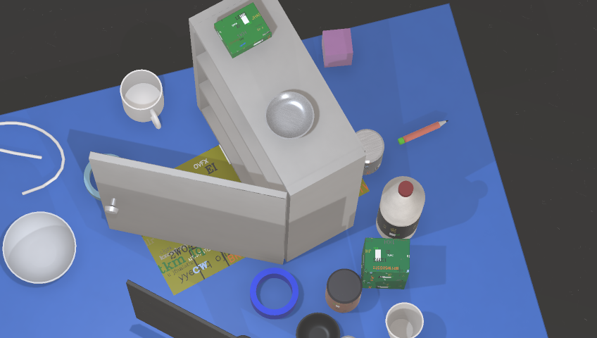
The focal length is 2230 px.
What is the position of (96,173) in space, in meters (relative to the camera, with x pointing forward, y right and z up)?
(4.240, -0.386, -0.009)

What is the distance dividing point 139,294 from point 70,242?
1.509 ft

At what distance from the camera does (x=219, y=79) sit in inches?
172.26

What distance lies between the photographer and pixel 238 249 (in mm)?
4642

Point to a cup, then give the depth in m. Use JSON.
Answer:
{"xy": [404, 320], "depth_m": 4.671}

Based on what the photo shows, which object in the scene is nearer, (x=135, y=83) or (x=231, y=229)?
(x=231, y=229)

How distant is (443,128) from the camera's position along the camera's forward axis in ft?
15.680

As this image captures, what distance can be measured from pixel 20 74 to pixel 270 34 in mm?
1451

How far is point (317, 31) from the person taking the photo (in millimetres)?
5525

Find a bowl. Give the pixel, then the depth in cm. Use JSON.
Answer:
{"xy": [39, 247], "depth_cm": 469.6}

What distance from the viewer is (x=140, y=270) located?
4692 millimetres

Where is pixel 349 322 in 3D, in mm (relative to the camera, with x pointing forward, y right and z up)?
(4672, 107, -323)

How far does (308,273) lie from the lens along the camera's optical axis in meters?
4.696

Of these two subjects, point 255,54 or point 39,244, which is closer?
point 255,54

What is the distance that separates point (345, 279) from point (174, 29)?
1169 millimetres

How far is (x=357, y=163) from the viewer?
4165 mm

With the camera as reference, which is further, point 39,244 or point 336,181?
point 39,244

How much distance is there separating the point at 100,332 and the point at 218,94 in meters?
0.624

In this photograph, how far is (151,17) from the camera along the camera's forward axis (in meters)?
5.526
